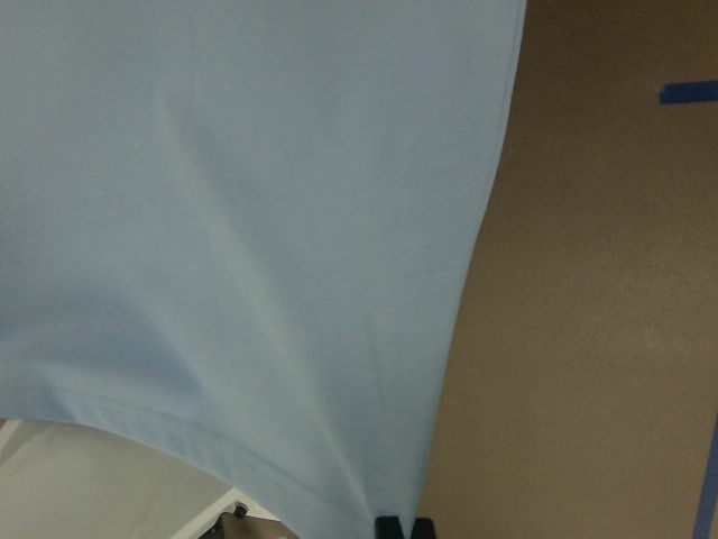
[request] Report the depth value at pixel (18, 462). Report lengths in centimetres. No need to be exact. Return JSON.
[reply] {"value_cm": 31}
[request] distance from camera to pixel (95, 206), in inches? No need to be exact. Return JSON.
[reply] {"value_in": 12}
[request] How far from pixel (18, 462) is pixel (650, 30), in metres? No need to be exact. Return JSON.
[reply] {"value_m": 0.42}
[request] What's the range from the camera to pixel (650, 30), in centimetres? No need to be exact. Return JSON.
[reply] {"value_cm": 25}
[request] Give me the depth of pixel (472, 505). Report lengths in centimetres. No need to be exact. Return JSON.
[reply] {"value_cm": 40}
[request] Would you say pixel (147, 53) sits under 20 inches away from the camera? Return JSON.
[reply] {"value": true}
